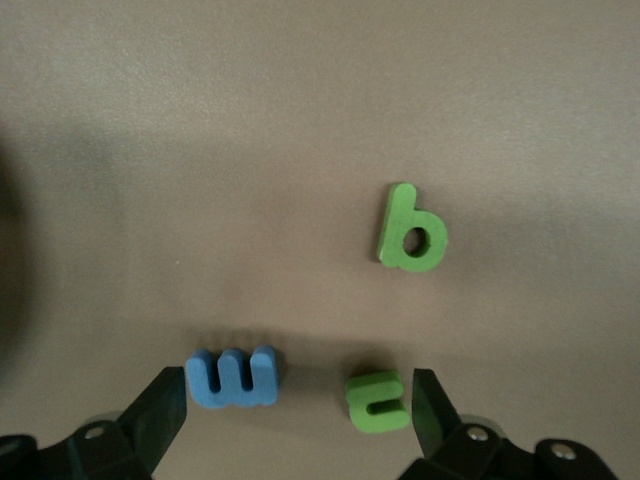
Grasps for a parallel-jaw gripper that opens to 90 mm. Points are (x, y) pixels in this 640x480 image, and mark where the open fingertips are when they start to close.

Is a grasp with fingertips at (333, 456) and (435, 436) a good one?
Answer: No

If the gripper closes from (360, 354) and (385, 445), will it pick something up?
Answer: Yes

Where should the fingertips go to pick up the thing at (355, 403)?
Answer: [[323, 408], [428, 391]]

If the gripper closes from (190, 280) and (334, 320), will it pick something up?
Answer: No

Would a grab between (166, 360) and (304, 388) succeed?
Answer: Yes

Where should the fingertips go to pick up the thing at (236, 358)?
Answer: [[230, 324], [242, 422]]

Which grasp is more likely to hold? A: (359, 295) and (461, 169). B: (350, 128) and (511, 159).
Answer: A

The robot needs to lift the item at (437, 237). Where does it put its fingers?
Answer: [[354, 218], [472, 236]]

